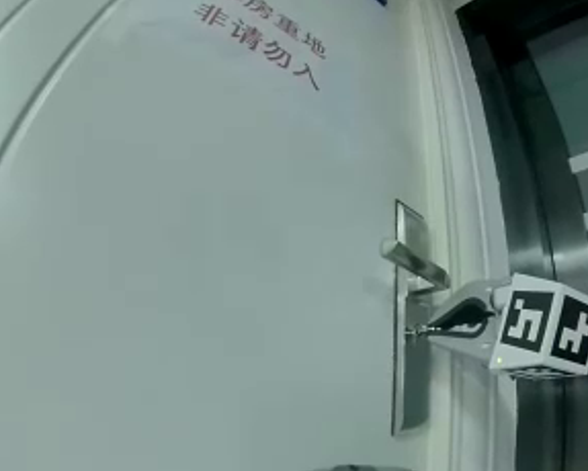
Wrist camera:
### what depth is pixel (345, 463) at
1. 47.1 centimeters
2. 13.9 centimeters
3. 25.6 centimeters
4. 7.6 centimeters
3.

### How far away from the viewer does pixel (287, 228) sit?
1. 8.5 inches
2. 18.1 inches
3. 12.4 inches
3.

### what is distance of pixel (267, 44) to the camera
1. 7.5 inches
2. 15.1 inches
2.

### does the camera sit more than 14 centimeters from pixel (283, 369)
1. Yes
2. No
1.

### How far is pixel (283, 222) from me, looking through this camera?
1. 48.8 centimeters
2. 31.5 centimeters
2.

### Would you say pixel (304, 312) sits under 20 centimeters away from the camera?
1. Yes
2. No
2.

